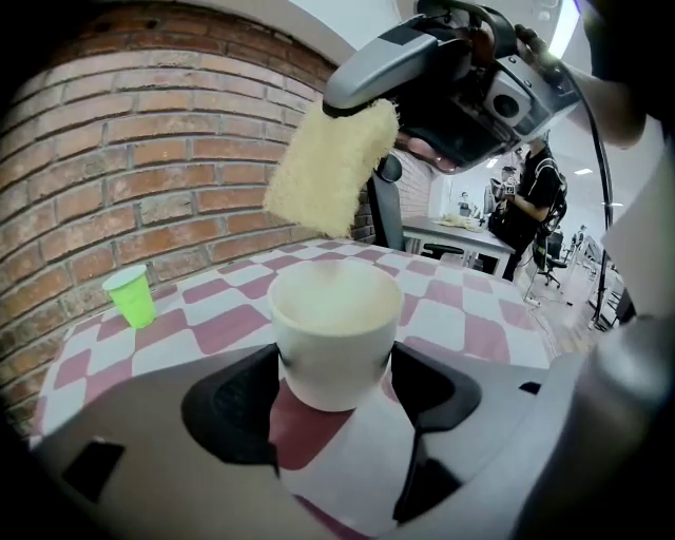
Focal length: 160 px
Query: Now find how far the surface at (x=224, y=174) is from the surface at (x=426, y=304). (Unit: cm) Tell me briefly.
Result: approx 49.5 cm
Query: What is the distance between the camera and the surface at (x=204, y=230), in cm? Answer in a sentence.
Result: I'd estimate 29.4 cm.
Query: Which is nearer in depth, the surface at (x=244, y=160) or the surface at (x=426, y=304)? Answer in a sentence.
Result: I'd say the surface at (x=426, y=304).
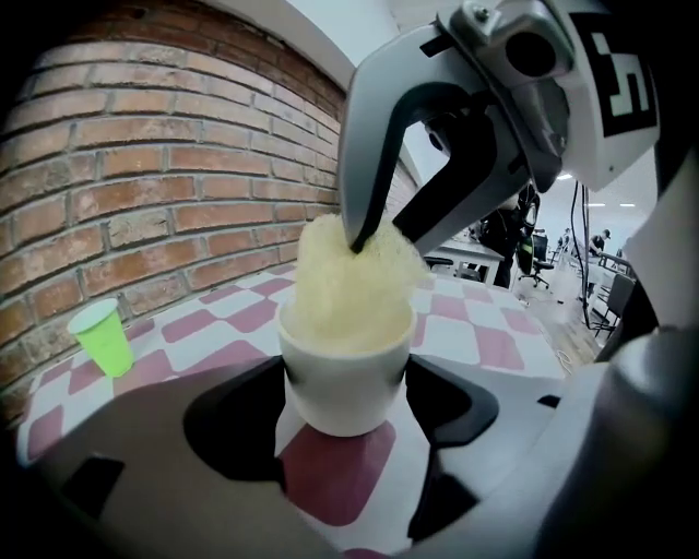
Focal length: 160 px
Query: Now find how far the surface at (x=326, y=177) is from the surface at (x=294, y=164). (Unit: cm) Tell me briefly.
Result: approx 16.1 cm
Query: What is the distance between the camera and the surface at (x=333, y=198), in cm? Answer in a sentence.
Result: I'd estimate 63.4 cm.
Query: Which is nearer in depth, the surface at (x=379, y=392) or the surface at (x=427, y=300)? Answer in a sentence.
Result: I'd say the surface at (x=379, y=392).
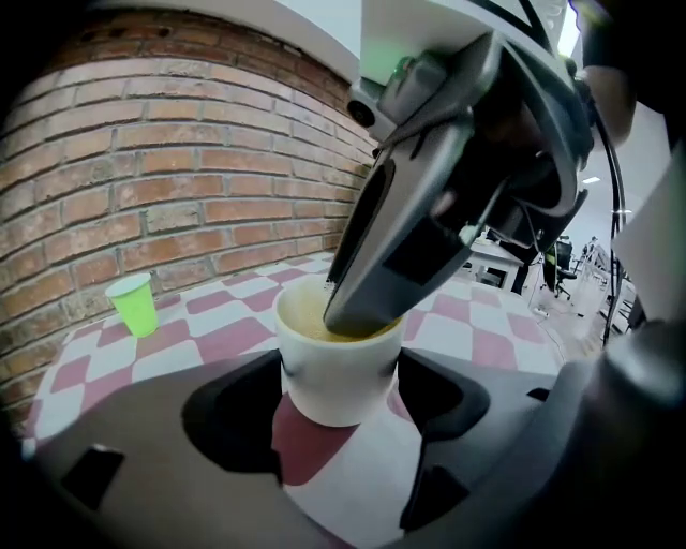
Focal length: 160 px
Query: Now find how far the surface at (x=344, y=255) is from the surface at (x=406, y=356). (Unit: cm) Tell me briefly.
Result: approx 7.2 cm
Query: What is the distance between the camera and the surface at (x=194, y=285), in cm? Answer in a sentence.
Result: I'd estimate 29.0 cm.
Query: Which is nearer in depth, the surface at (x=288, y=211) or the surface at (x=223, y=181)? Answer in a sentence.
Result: I'd say the surface at (x=223, y=181).
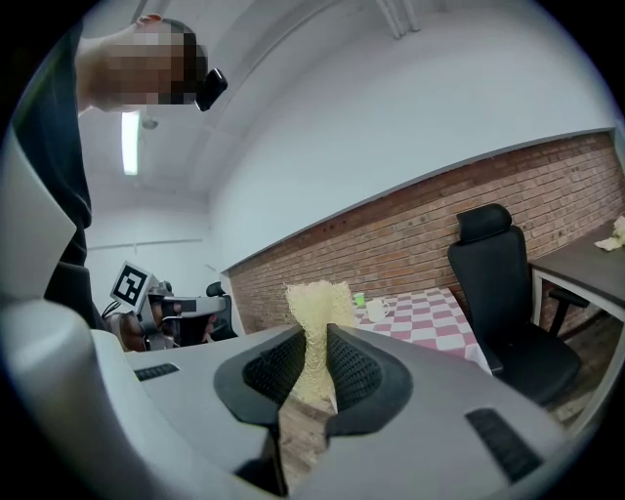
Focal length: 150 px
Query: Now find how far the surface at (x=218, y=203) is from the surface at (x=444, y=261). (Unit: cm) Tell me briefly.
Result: approx 326.1 cm
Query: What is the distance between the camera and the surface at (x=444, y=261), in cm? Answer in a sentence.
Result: I'd estimate 77.7 cm.
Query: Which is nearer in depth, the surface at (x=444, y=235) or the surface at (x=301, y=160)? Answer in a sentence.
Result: I'd say the surface at (x=444, y=235).
